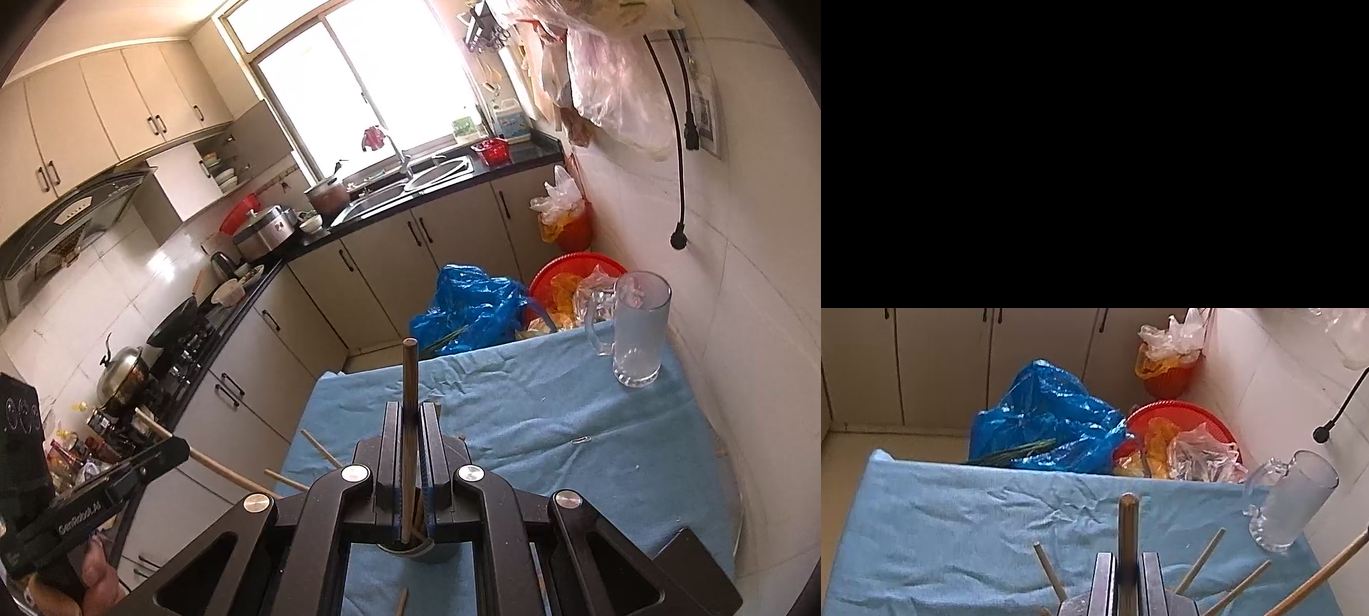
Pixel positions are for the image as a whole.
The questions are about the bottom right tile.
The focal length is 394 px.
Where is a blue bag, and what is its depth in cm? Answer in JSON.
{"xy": [1048, 421], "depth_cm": 88.5}
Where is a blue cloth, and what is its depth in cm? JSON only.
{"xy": [978, 548], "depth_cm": 45.8}
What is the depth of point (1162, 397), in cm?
138.8
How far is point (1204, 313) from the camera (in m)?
1.28
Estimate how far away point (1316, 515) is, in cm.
77.0
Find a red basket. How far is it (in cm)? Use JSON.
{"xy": [1182, 440], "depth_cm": 101.8}
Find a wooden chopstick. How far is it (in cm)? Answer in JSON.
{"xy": [1129, 548], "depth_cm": 12.1}
